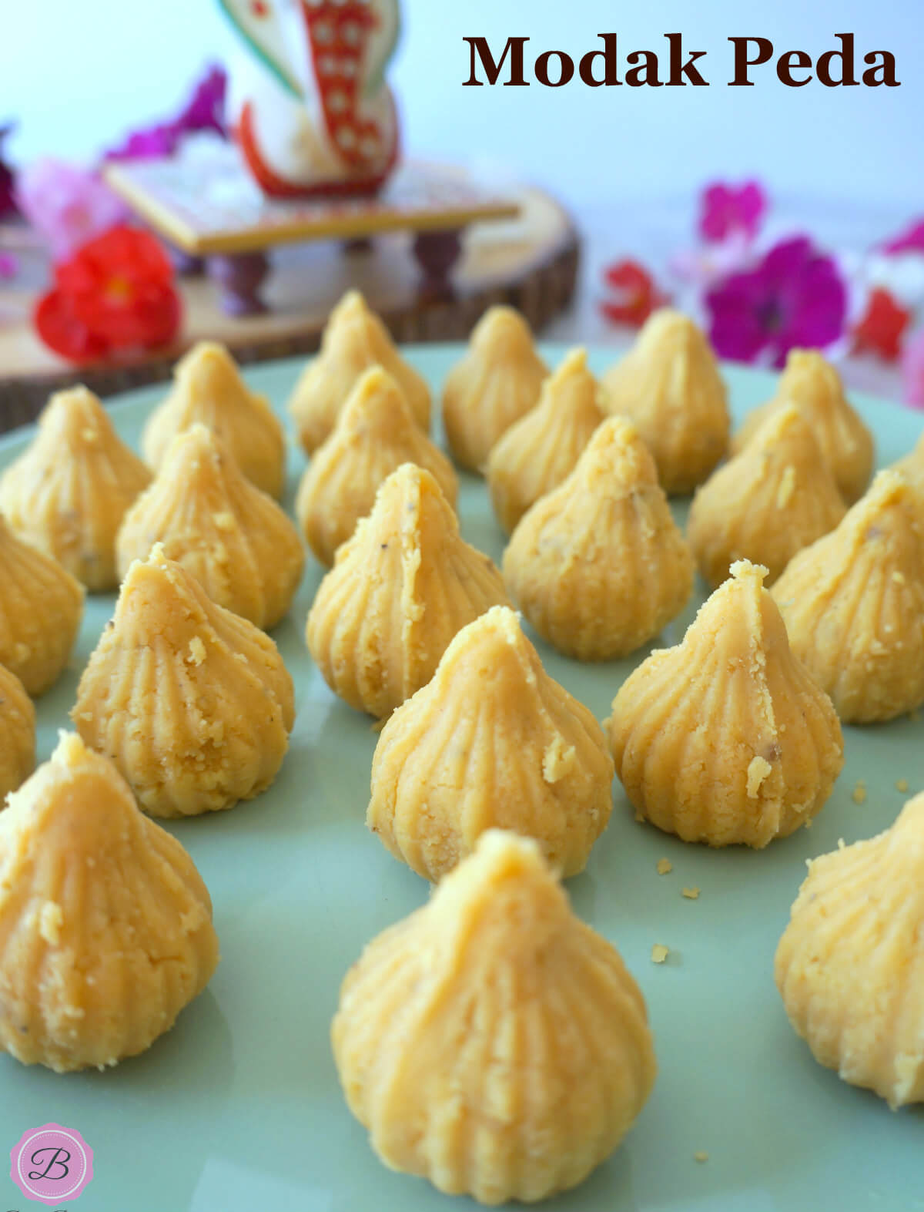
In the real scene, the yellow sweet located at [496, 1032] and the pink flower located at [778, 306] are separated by 30.7 cm, point to point.
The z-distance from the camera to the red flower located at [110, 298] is 45.7 cm.
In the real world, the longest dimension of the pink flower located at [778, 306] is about 3.5 cm.
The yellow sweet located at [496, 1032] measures 3.6 cm across.
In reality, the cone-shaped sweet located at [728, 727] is 3.3 cm wide.
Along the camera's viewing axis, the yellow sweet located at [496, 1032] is 23.0 cm out.
